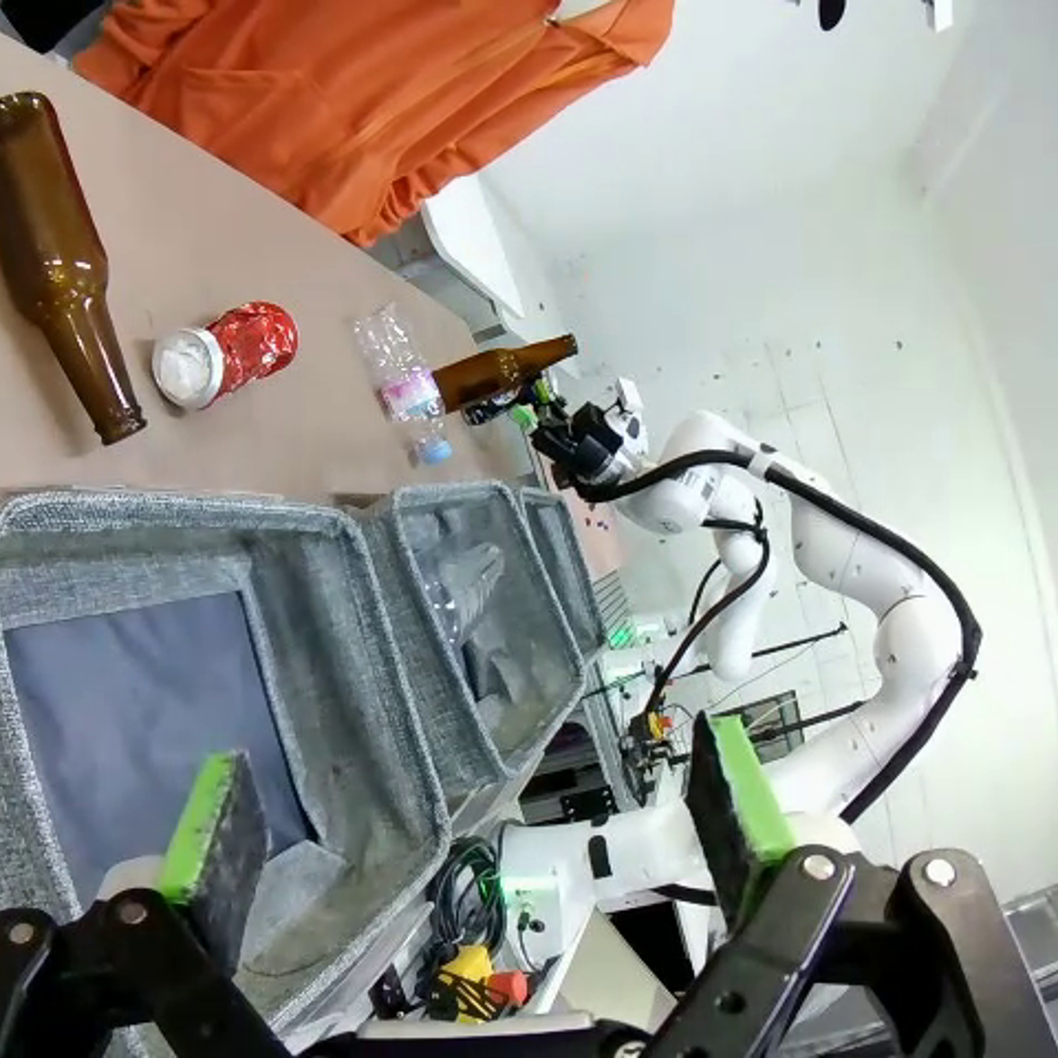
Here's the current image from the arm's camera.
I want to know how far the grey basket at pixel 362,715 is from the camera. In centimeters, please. Approximately 47.8cm.
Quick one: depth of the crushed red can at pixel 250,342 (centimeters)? Approximately 49.9cm.
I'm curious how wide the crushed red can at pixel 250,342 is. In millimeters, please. Around 43mm, I'd say.
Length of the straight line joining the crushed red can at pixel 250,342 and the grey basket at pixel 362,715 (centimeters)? Approximately 24.8cm.
